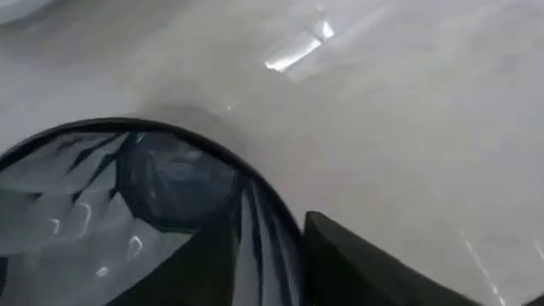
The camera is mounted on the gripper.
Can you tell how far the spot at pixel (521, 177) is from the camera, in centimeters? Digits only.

24.4

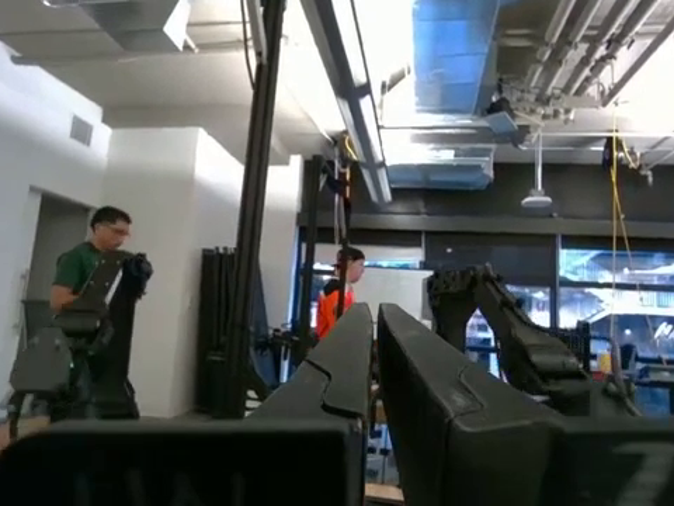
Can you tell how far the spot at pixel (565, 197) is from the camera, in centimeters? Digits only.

497.4

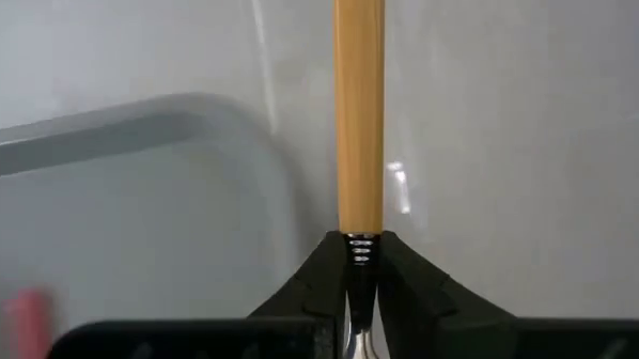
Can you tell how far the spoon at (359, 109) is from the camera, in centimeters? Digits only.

9.5

